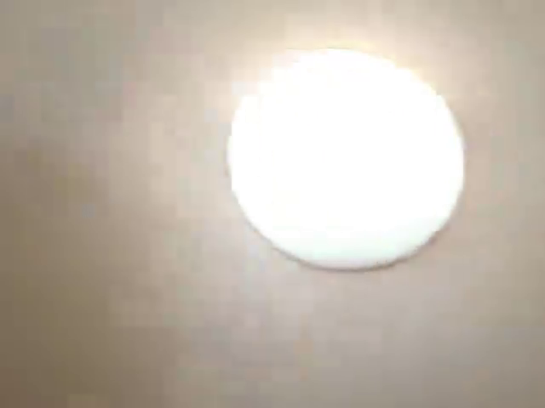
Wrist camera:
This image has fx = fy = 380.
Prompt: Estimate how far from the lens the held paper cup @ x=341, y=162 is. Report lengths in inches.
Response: 3.3 inches

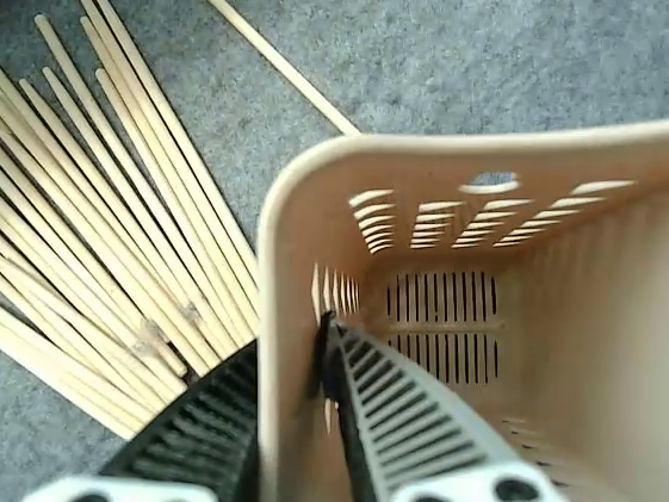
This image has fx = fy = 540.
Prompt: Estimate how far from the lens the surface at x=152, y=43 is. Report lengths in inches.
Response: 8.2 inches

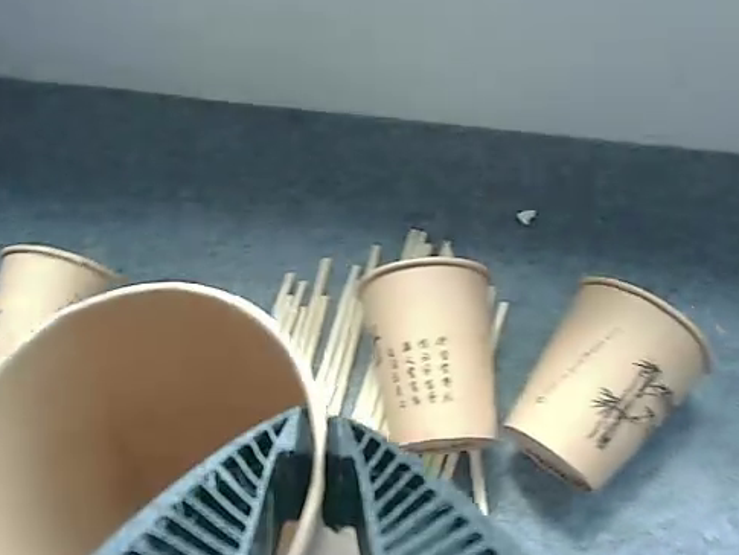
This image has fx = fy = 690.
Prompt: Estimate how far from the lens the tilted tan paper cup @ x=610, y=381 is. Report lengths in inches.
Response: 12.3 inches

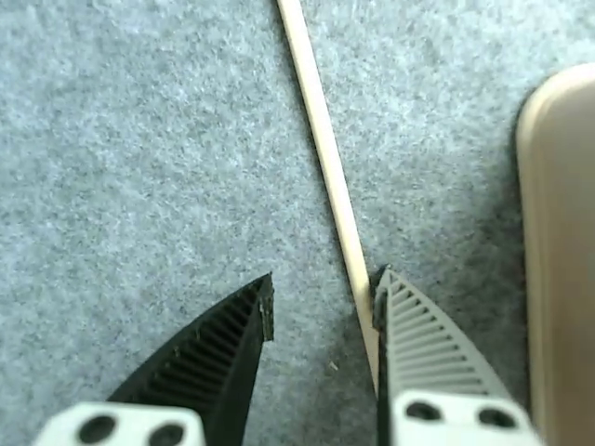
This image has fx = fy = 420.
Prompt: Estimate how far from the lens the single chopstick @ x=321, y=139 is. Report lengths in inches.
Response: 4.6 inches

